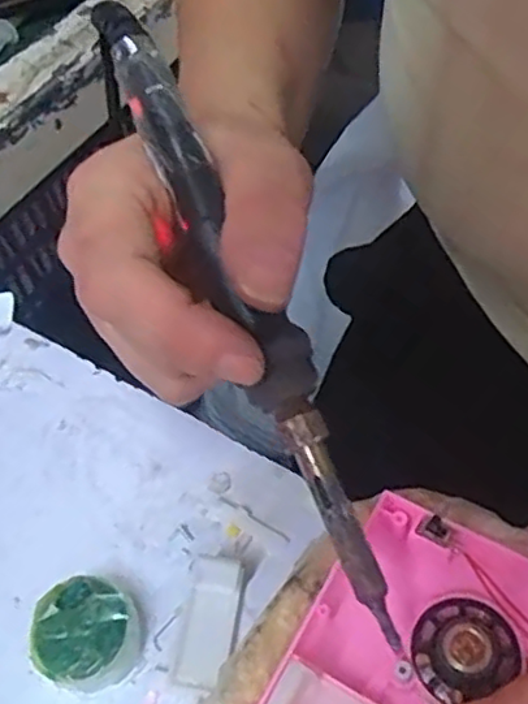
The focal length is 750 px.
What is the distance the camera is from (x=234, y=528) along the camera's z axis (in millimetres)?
268

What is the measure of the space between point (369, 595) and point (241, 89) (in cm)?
18.8

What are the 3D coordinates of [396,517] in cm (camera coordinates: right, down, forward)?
(3.9, 4.8, 22.0)

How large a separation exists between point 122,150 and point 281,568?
0.147 metres

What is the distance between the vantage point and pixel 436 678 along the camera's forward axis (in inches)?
7.82

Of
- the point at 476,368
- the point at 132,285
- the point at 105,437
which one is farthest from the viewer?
the point at 476,368

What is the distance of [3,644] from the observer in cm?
25.5

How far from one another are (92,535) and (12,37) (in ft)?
1.168

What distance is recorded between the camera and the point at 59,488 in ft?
0.945

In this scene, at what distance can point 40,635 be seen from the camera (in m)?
0.241

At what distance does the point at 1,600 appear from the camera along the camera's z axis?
26.3 cm

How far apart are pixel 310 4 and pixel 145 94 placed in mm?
173

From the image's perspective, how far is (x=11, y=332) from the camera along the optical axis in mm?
333

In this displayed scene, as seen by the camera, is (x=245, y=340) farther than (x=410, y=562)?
No

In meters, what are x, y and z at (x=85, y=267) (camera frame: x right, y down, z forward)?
(-0.044, -0.021, 0.186)

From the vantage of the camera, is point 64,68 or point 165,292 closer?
point 165,292

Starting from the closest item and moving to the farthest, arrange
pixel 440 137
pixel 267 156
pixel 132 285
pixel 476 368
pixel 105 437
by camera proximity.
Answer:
pixel 132 285, pixel 267 156, pixel 440 137, pixel 105 437, pixel 476 368

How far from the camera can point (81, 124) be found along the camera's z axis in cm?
46.0

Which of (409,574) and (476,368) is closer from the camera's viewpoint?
(409,574)

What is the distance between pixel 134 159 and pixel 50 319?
0.808m

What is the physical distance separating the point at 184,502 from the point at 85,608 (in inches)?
2.06

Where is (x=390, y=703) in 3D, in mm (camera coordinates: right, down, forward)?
(34, 94, 202)

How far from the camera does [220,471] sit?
0.283 metres
